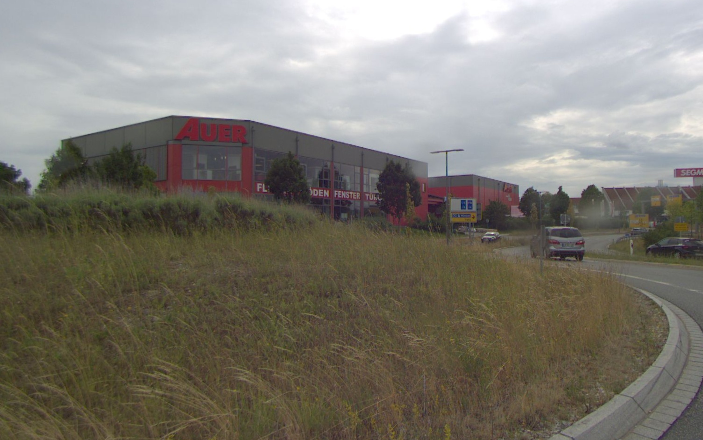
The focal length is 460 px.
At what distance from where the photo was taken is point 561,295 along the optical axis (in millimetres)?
7692

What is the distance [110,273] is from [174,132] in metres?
43.8

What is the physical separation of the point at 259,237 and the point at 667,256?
59.7 feet

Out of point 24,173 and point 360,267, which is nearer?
point 360,267

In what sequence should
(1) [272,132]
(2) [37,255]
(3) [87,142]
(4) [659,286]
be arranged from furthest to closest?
1. (3) [87,142]
2. (1) [272,132]
3. (4) [659,286]
4. (2) [37,255]

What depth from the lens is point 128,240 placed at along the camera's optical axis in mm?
7476

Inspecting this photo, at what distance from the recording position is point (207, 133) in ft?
153

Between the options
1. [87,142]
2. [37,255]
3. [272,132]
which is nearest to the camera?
[37,255]

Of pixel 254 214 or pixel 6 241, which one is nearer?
pixel 6 241

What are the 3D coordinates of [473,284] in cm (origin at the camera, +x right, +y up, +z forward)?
(207, -105, 772)

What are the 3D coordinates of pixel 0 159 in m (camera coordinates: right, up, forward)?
(-37.03, 6.21, 50.64)

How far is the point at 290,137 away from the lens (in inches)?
2081

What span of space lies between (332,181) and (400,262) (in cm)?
5119

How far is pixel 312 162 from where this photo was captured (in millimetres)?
69346

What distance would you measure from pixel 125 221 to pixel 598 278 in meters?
8.66

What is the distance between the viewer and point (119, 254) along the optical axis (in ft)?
20.2

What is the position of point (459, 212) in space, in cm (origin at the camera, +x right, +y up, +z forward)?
(736, 51, 3085)

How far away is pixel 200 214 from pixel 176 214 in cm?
41

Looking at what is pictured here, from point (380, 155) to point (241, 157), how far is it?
2640 centimetres

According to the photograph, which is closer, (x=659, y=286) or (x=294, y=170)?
(x=659, y=286)

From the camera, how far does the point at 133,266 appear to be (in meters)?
5.84

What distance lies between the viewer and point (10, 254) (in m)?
6.23

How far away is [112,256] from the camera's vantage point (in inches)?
239
